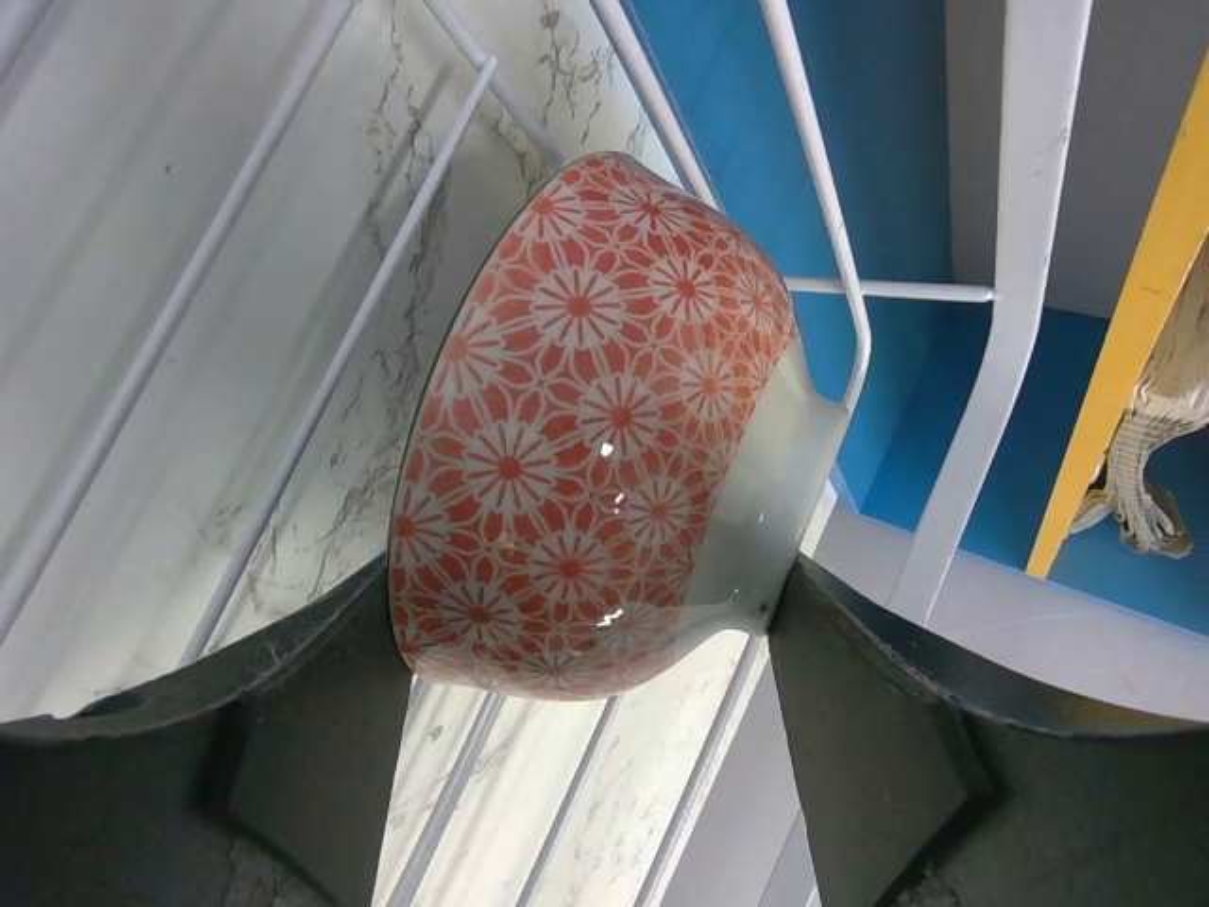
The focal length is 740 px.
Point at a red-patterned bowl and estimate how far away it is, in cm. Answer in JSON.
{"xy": [624, 444], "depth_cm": 10.1}
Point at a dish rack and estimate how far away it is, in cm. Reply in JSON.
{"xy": [1047, 36], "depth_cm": 10.2}
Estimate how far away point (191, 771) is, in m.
0.060
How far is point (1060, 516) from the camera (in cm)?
37.7
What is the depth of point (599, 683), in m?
0.118
